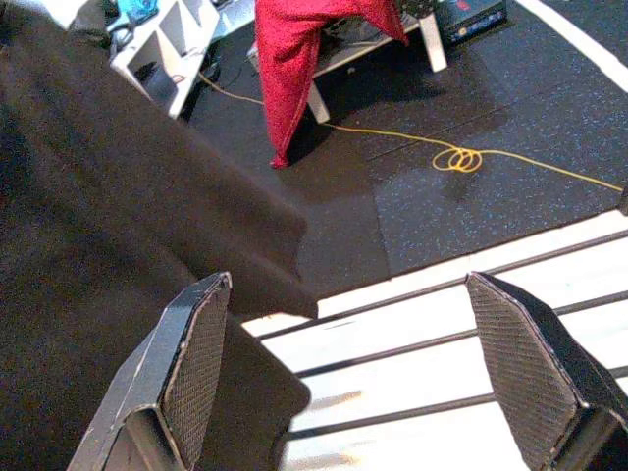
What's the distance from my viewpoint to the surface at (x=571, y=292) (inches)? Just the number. 28.5
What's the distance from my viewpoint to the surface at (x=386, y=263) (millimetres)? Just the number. 919
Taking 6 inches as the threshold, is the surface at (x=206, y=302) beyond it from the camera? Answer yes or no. No
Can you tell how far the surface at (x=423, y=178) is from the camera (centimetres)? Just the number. 105.0
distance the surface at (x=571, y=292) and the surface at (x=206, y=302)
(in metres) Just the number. 0.811
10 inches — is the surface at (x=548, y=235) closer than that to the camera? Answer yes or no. No
